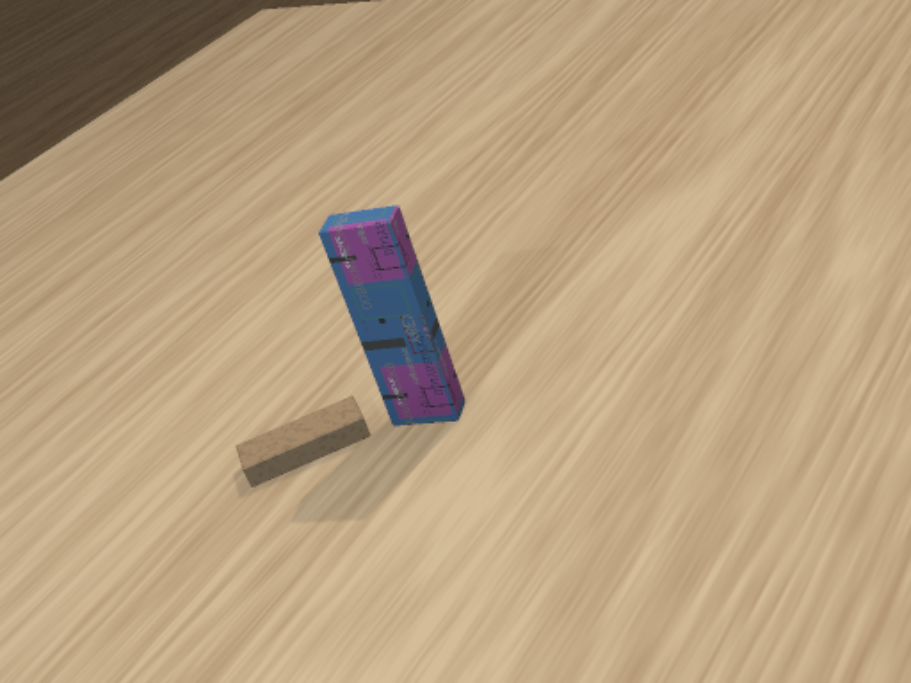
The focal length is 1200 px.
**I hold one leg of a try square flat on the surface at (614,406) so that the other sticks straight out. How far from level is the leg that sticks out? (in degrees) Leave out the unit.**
90

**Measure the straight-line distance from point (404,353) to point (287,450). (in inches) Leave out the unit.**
3

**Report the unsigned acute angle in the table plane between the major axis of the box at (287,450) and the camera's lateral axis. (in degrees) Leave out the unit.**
19

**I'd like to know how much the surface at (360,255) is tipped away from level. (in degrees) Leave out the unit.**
90

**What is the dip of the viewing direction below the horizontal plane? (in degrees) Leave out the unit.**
32

